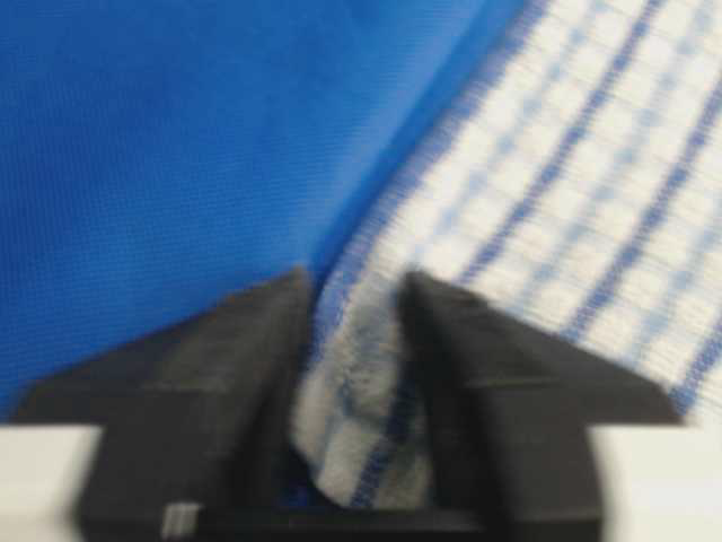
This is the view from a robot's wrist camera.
* **lens-to-pixel (x=329, y=244) distance:** 160 millimetres
* **pixel (x=386, y=314) depth:** 157 millimetres
* **pixel (x=282, y=178) range from camera:** 138 millimetres
* **sensor-to-pixel (x=51, y=177) distance:** 138 millimetres
* **pixel (x=670, y=62) distance to camera:** 156 millimetres
* **depth to pixel (x=117, y=329):** 151 millimetres
* **pixel (x=282, y=178) / pixel (x=117, y=329) distance:** 48 millimetres
